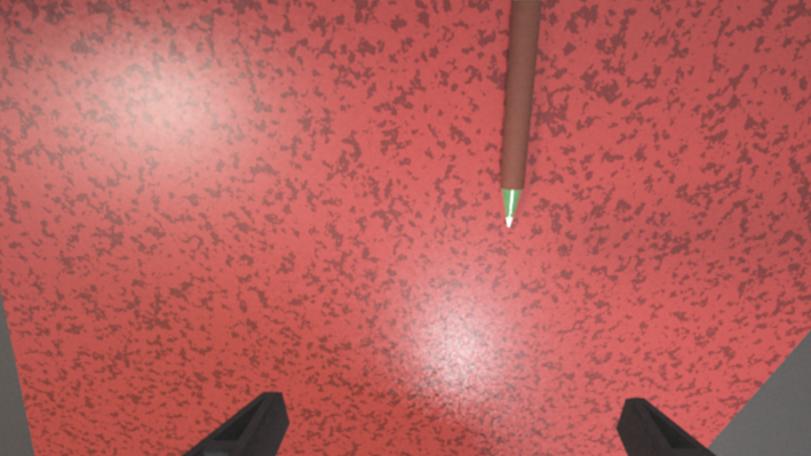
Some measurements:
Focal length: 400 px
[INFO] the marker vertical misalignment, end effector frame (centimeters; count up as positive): +5.9
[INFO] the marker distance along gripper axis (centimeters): 10.5
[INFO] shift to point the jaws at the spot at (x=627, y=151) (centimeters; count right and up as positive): (+7.9, +3.4)
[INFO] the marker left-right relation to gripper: right
